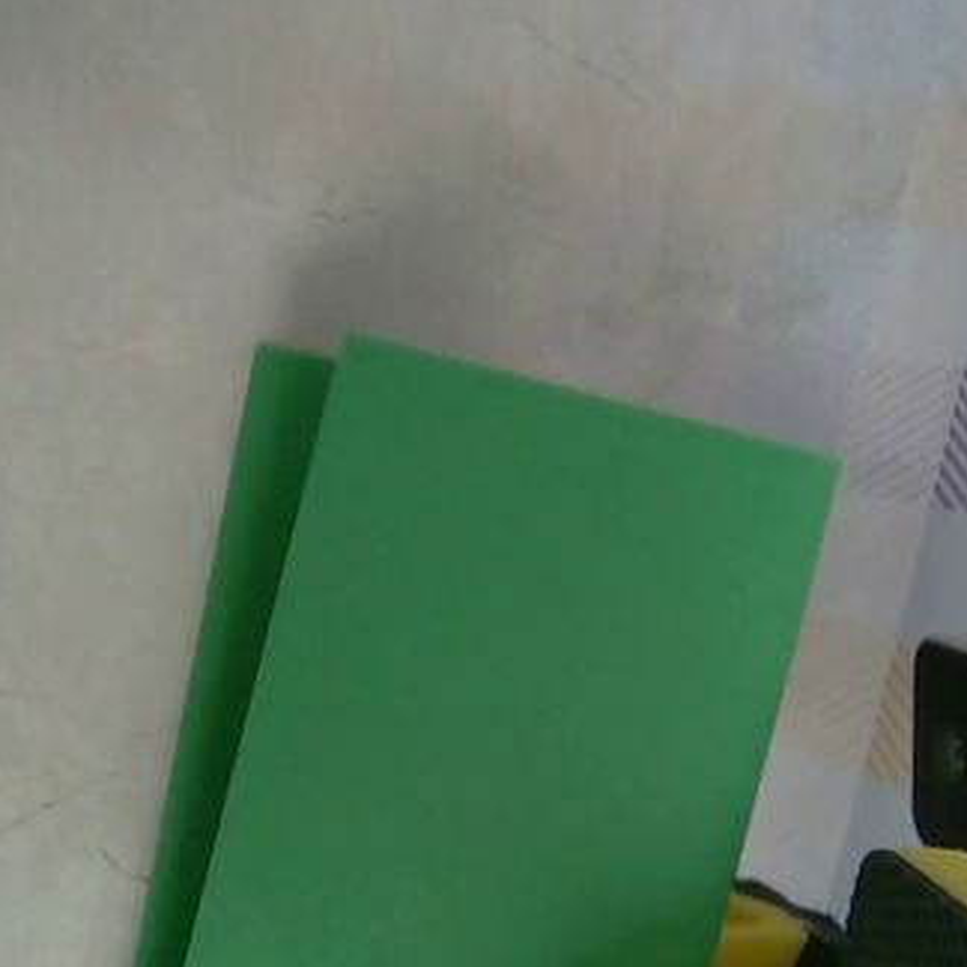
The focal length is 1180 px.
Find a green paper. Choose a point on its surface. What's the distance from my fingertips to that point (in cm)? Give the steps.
Where the fingertips would meet: pixel (363, 912), depth ~ 9.3 cm
Green paper: pixel (544, 586), depth ~ 17.6 cm
Ahead = object depth - fingertip depth = 17.6 - 9.3 = 8.3 cm
Right of the fingertips ~ 2.8 cm
Down from the fingertips ~ -1.8 cm
Distance = sqrt(ahead**2 + right**2 + down**2) = sqrt(8.3**2 + 2.8**2 + (-1.8)**2) = 8.9 cm
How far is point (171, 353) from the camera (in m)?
0.163
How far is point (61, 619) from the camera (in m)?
0.157
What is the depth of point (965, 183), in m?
0.566
